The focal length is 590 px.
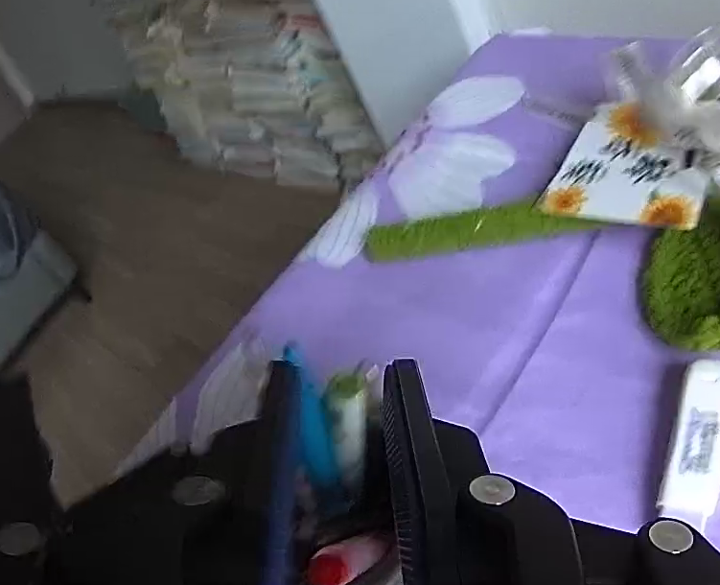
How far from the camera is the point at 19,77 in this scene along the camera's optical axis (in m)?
3.182

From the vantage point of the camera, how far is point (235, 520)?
0.080 metres

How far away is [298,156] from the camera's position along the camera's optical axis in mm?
1332

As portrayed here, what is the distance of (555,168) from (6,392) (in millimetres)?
336

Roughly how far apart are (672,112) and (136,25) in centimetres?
141.4

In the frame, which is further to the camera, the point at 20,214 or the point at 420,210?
the point at 20,214

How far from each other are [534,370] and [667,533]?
0.708 ft

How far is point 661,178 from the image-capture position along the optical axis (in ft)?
0.908

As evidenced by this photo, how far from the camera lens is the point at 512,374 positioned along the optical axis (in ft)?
0.929

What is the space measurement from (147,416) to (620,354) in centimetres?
103.5

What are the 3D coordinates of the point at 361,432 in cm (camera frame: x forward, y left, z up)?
(13.5, -0.1, -3.3)

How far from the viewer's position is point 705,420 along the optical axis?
0.686 ft

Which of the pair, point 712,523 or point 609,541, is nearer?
point 609,541

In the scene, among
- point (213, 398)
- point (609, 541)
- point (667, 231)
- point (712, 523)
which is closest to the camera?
point (609, 541)

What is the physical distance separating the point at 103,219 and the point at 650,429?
6.006ft

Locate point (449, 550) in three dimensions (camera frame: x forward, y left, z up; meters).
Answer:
(0.073, -0.012, -0.034)

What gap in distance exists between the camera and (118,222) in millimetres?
1707

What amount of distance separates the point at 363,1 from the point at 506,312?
0.597m

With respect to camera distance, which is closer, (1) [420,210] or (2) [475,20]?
(1) [420,210]

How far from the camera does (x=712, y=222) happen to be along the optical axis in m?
0.254

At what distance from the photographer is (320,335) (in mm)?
351

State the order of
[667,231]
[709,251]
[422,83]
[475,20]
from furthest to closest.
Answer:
[422,83], [475,20], [667,231], [709,251]

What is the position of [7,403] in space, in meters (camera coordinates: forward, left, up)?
(0.129, 0.089, -0.030)
